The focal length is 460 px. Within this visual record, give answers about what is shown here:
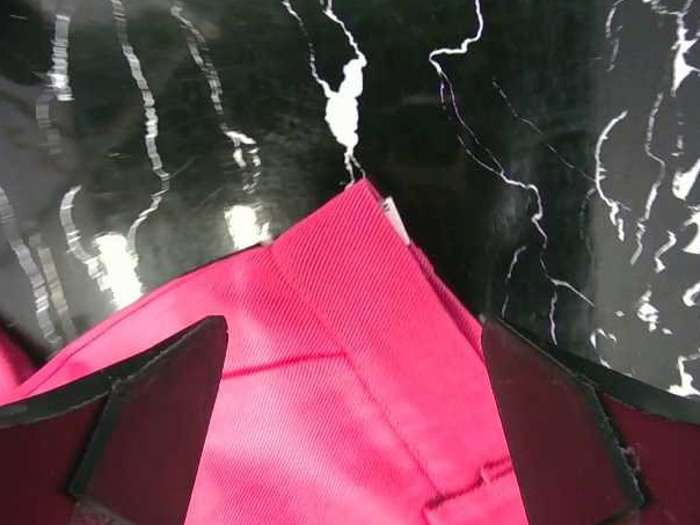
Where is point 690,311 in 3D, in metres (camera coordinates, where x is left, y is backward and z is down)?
(-0.116, -0.151, 0.017)

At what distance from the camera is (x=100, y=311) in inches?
7.15

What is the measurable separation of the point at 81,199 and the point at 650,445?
0.185m

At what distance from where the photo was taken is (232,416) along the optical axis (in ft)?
0.582

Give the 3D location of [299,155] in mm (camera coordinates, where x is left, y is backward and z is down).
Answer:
(17, -154, -36)

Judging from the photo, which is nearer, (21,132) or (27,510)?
(27,510)

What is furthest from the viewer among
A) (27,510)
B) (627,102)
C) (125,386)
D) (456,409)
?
(456,409)

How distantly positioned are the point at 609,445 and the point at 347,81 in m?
0.123

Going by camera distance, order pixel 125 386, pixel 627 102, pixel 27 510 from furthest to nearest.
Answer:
pixel 627 102, pixel 125 386, pixel 27 510

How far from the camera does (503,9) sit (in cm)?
13.5

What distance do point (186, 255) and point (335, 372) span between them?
7.0 cm

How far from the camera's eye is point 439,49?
0.459 feet

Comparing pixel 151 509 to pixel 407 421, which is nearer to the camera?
pixel 151 509

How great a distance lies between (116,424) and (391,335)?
0.307ft

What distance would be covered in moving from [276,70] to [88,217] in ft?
0.295

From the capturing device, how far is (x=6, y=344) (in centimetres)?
18.8

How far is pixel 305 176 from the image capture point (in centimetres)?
15.6

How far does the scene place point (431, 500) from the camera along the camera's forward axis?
17.0 centimetres

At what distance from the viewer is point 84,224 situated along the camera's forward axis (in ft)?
0.565

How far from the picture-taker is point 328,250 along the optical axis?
14.9 centimetres

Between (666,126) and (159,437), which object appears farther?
(666,126)

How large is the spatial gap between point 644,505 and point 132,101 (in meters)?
0.176

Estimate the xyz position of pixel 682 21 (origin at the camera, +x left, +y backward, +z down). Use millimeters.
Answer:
(-96, -129, -70)
